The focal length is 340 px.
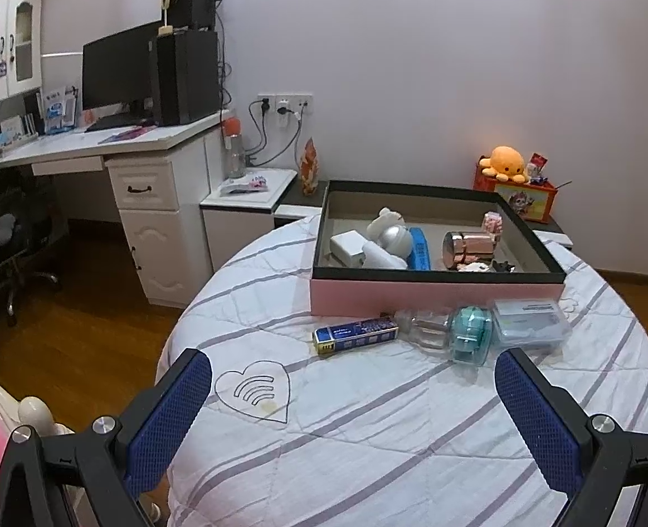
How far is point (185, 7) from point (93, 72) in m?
0.669

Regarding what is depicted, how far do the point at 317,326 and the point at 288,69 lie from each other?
129.3 cm

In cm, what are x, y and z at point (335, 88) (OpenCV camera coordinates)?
(3.7, -72.5, 129.6)

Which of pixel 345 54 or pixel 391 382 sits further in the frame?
pixel 345 54

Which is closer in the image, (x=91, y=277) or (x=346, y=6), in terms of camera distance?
(x=346, y=6)

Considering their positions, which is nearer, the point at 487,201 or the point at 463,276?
the point at 463,276

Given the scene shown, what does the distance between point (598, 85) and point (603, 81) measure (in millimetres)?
38

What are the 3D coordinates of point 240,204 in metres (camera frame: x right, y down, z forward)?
(-0.310, -0.215, 1.231)

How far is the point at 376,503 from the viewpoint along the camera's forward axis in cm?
18.7

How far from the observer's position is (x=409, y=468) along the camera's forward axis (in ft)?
0.685

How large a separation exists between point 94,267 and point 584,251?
2.687 meters

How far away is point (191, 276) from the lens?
4.159ft

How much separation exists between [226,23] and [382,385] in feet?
5.046

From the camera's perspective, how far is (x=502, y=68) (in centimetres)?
111.4

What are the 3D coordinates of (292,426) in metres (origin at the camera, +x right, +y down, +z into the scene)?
(-0.025, 0.124, 0.241)

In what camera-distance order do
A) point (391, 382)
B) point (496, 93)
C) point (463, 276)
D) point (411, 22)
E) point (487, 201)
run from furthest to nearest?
point (496, 93)
point (411, 22)
point (487, 201)
point (463, 276)
point (391, 382)

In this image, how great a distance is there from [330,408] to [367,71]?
1.339 meters

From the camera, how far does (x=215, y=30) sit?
46.01 inches

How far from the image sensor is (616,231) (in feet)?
4.474

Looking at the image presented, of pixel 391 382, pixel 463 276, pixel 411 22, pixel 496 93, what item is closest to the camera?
pixel 391 382

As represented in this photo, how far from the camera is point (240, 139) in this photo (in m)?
1.379

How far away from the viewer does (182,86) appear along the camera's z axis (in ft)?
3.506

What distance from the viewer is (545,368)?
0.274 meters
